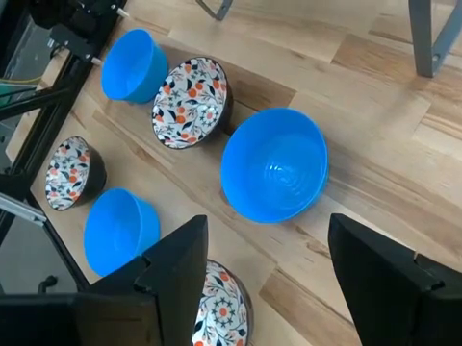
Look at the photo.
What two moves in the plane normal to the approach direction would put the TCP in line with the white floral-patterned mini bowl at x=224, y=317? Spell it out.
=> left by one inch and down by eight inches
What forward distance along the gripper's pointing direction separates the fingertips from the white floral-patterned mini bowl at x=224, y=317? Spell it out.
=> seven inches
